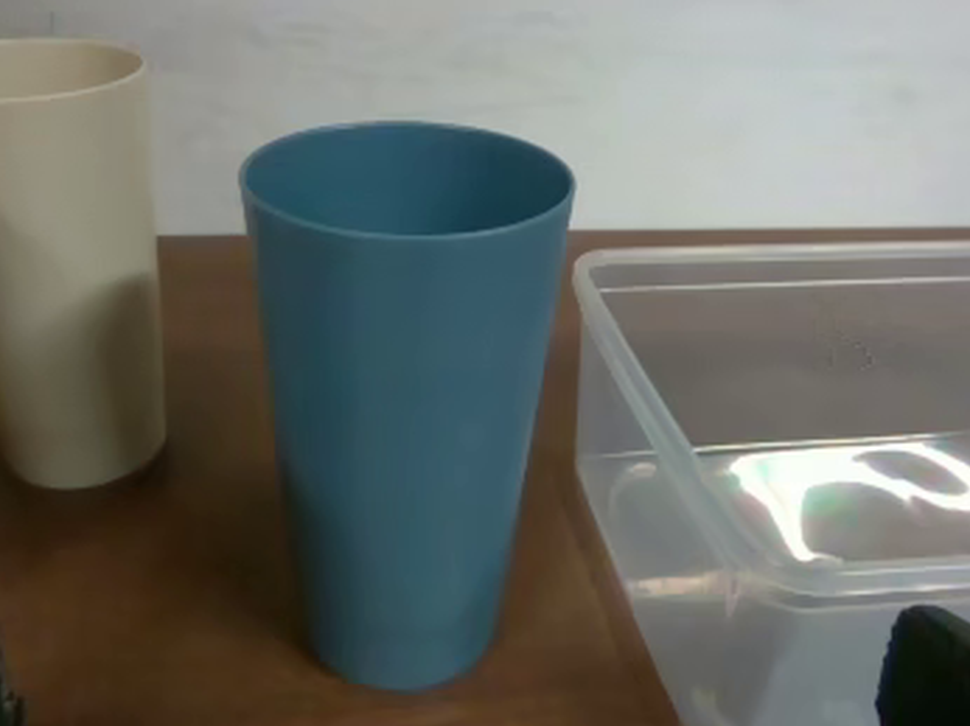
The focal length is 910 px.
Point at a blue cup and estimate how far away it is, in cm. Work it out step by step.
Pixel: (407, 214)
Edges: (407, 124), (407, 688)
Span in the image = 688 − 124 = 564 px
Real span ≈ 17.9 cm
Depth = focal length × real span / span in the image = 910 × 17.9 / 564 = 28.9 cm
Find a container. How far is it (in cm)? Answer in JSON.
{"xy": [954, 424], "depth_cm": 43.0}
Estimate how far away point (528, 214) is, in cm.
26.3
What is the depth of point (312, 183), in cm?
27.2
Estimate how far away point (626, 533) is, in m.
0.328
